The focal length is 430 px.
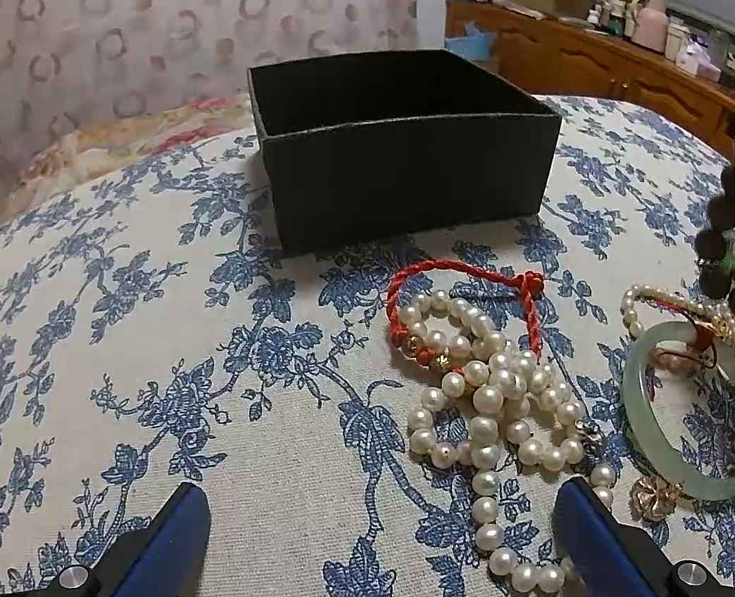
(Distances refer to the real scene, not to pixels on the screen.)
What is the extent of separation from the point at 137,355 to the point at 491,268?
5.83 inches

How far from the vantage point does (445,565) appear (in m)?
0.096

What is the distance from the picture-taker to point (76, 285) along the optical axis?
7.24 inches

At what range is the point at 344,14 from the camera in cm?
175.2

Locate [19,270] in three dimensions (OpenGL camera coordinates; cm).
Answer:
(-21.2, 2.7, -20.2)

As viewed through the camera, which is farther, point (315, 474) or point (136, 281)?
point (136, 281)

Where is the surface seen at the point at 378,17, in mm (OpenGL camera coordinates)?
(38, 1397, -1806)

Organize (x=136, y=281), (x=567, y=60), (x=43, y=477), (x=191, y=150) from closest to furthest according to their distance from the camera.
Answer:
(x=43, y=477)
(x=136, y=281)
(x=191, y=150)
(x=567, y=60)

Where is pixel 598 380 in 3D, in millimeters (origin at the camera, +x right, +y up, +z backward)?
(82, -27, -137)

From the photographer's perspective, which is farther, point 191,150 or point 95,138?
point 95,138

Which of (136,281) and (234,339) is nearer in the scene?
(234,339)

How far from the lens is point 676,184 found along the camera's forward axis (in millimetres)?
253

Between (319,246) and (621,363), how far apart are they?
0.430 feet

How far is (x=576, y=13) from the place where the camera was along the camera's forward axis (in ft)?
4.402

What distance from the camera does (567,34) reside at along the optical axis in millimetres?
1307

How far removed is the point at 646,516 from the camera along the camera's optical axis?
0.098 metres

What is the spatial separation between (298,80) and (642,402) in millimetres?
245

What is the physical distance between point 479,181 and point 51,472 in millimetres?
206

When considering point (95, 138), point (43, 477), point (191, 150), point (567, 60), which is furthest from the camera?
point (567, 60)

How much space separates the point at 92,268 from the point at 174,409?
112mm

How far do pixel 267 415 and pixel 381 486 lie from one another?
0.142 ft

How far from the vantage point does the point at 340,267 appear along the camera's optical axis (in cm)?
18.0

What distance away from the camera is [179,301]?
17.0 cm
